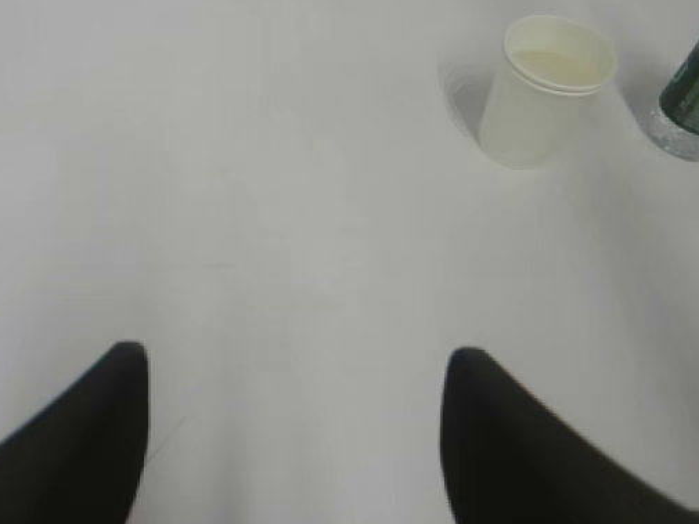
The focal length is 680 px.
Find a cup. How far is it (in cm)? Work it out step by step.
Pixel: (557, 64)
Edge pixels: (528, 168), (568, 21)
Span in pixels = √((568 - 528)² + (168 - 21)²) = 152 px
Actual span ≈ 9.9 cm
Depth = focal length × actual span / span in pixels = 680 × 9.9 / 152 = 44.3 cm
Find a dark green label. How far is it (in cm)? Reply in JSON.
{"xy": [698, 96], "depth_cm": 46.2}
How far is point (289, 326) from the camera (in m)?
0.378
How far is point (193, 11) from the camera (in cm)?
55.1
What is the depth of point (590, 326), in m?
0.397
